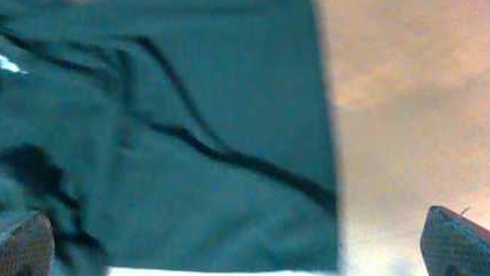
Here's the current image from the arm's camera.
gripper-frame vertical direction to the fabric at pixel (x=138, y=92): Down
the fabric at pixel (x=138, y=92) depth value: 18.2 inches
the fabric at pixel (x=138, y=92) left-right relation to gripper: Left
